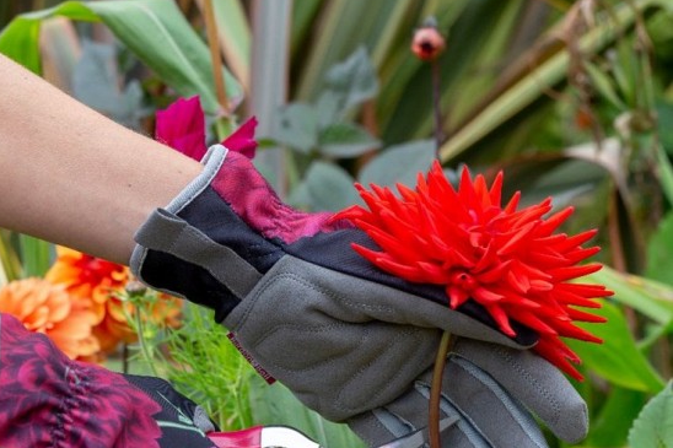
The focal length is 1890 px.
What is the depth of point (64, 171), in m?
0.937
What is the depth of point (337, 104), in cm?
141.2
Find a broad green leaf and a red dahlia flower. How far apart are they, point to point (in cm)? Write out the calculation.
Broad green leaf: at (134, 32), depth ≈ 128.4 cm
Red dahlia flower: at (486, 254), depth ≈ 86.3 cm
Gap across the image ≈ 25.6 cm
Depth gap = 128.4 - 86.3 = 42.1 cm
Distance = sqrt(gap across the image^2 + depth gap^2) = sqrt(25.6^2 + 42.1^2) = 49.3 cm
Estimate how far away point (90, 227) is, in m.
0.946
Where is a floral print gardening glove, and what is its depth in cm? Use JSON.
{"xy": [355, 330], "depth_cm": 93.6}
